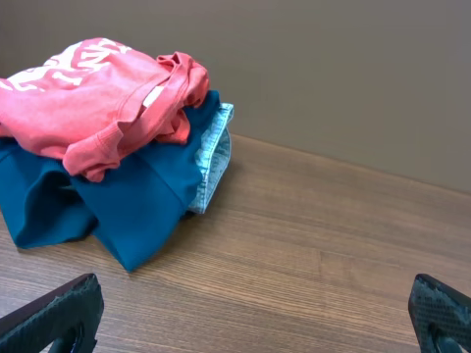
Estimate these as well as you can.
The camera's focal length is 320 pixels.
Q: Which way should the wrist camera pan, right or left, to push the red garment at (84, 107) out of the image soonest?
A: right
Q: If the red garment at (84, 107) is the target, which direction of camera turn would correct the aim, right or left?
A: left
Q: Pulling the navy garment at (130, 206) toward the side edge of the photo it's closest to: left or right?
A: left
